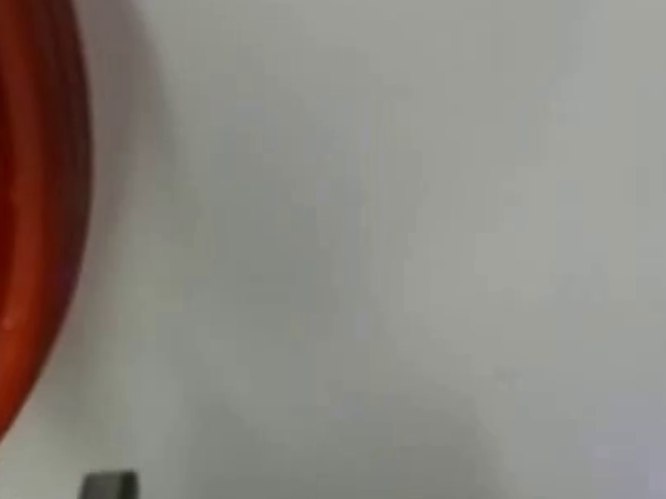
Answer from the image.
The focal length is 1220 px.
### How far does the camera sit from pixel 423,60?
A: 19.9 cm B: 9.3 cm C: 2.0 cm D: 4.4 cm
A

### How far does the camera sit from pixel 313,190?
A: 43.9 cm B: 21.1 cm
B

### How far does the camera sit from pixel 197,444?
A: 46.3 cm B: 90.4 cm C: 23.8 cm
C

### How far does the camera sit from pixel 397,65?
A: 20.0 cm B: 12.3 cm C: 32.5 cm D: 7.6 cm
A

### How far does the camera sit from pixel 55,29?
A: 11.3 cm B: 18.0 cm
B

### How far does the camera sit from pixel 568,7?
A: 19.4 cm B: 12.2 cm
A

